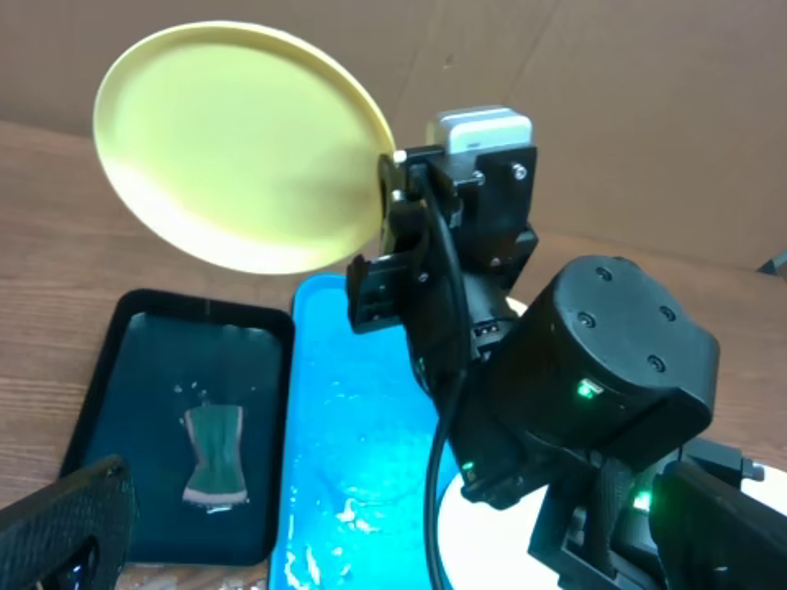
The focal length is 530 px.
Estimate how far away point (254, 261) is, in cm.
37.1
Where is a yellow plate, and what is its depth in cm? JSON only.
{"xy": [241, 130], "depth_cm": 32.1}
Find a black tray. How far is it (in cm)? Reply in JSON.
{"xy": [172, 359], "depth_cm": 56.1}
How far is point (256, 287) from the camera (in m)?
0.654
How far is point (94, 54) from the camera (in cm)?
63.8
